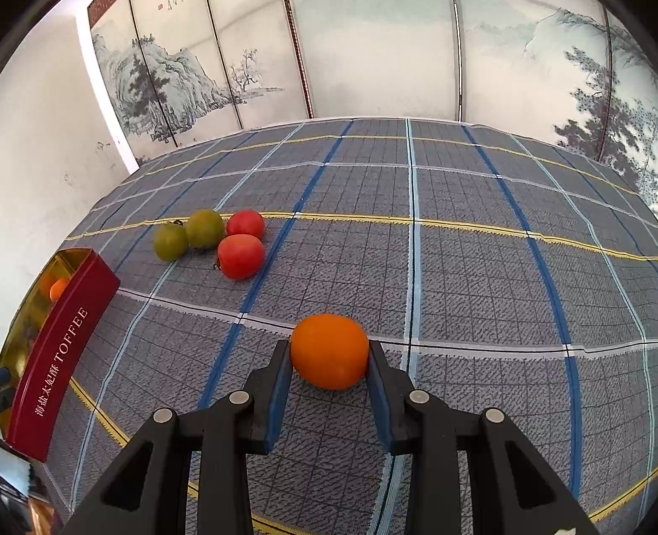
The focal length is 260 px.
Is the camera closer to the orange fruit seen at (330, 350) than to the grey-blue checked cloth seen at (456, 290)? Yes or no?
yes
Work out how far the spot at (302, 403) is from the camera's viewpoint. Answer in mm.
115mm
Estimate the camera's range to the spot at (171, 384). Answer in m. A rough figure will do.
0.13m
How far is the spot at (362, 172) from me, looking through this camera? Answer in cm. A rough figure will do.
27cm
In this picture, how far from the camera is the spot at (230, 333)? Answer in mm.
150mm
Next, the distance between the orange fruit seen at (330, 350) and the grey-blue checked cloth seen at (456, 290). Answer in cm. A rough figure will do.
9cm
